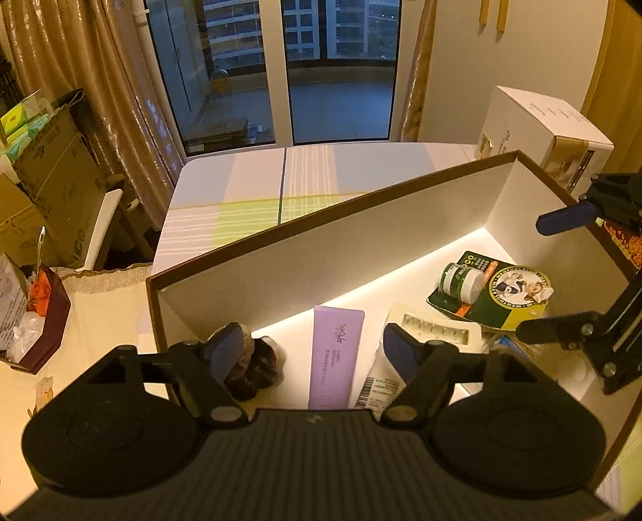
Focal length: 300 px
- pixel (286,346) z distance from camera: 9.9 inches
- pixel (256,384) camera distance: 8.2 inches
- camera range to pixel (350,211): 7.7 inches
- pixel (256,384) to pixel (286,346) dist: 2.0 inches
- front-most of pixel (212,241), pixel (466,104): pixel (212,241)
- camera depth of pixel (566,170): 11.3 inches
